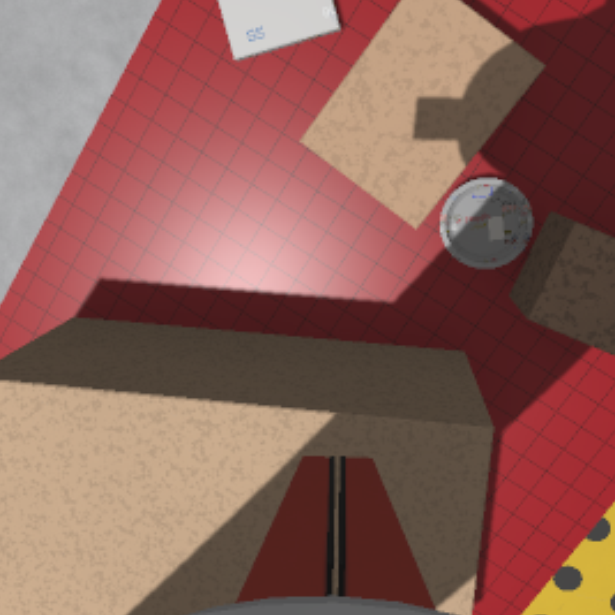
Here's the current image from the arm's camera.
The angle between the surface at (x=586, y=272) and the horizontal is 0°.
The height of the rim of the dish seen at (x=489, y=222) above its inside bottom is 0.6 centimeters.
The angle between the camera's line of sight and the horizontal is 74°.
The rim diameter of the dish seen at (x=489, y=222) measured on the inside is 4.4 centimeters.
